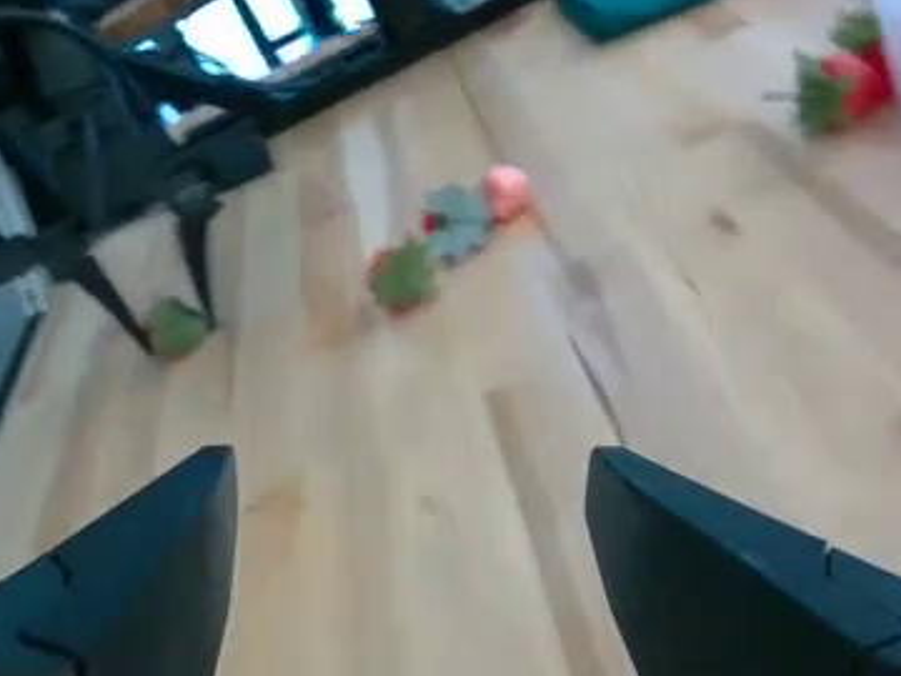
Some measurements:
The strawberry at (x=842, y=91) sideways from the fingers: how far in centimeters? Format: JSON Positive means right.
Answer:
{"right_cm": 20.4}
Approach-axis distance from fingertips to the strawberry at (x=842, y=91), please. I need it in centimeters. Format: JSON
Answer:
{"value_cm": 28.4}
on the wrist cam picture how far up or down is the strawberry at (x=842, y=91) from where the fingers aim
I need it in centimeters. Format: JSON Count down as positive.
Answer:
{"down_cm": -3.5}
